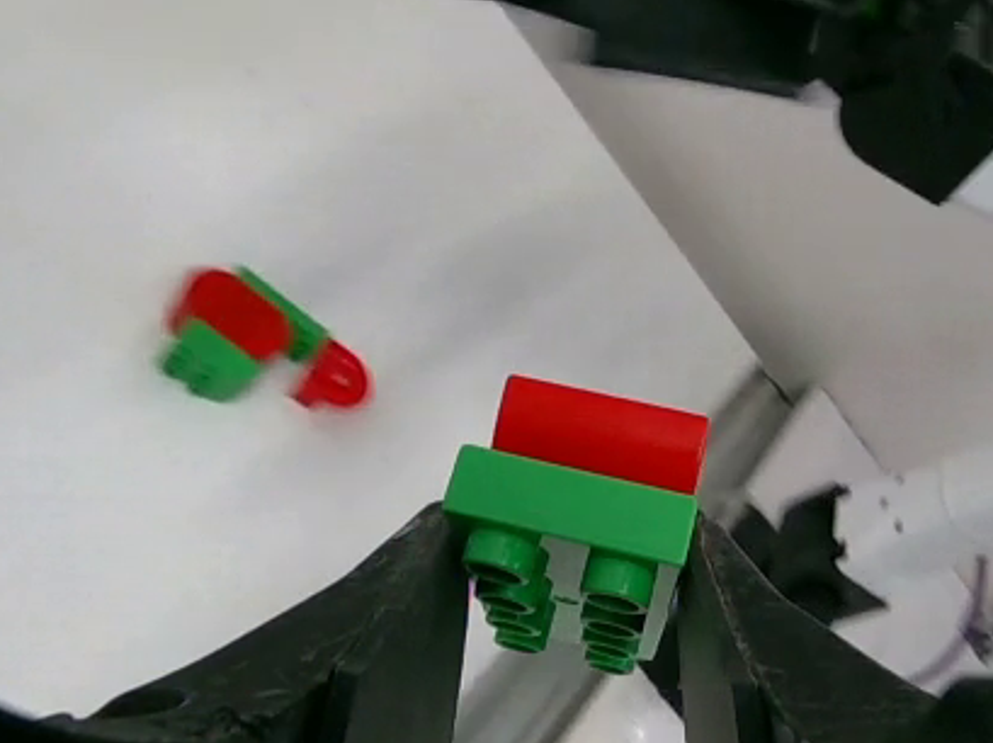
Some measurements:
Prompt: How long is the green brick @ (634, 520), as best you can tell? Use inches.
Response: I make the green brick @ (634, 520) about 1.3 in.

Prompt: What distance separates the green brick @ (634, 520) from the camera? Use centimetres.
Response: Approximately 12.2 cm.

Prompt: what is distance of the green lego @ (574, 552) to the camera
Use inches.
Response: Approximately 4.9 in.

